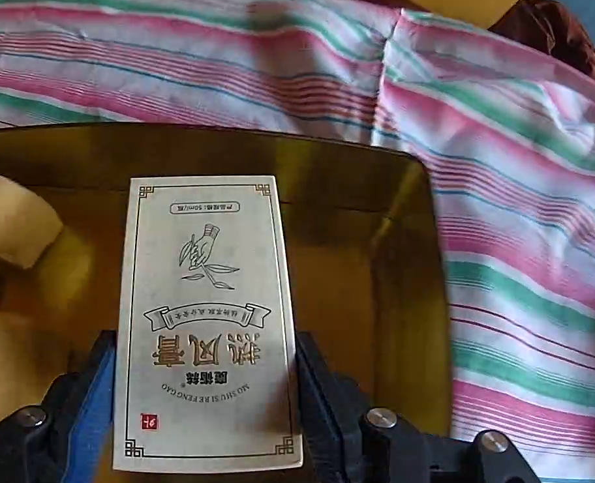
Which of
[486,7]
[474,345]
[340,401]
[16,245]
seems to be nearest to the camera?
[340,401]

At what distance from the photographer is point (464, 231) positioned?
21.7 cm

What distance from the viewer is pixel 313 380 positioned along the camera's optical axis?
3.74 inches

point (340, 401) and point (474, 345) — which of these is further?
point (474, 345)

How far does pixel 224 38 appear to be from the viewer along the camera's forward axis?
26.9cm

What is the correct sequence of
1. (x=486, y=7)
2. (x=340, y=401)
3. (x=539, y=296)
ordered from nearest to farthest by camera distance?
1. (x=340, y=401)
2. (x=539, y=296)
3. (x=486, y=7)

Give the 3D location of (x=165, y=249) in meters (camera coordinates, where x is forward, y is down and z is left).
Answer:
(0.116, 0.002, 0.040)

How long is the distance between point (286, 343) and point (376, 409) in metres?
0.03

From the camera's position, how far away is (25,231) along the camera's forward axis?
15.7 centimetres

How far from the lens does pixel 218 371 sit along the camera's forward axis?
0.334 feet

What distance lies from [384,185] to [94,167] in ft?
0.47

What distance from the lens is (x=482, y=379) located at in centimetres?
17.9

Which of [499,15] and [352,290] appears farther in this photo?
[499,15]

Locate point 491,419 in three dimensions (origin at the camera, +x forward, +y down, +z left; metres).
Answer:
(0.171, 0.087, -0.102)

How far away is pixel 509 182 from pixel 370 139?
0.350 feet

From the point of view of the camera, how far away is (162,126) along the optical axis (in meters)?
0.16

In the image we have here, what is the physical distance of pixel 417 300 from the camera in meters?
0.16

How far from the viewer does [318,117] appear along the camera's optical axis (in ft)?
0.75

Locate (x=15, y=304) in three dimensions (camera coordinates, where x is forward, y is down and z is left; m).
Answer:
(0.166, 0.034, 0.142)

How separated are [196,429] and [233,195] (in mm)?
72

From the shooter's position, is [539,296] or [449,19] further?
[449,19]

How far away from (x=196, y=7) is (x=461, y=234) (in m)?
0.26

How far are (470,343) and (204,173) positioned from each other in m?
0.16
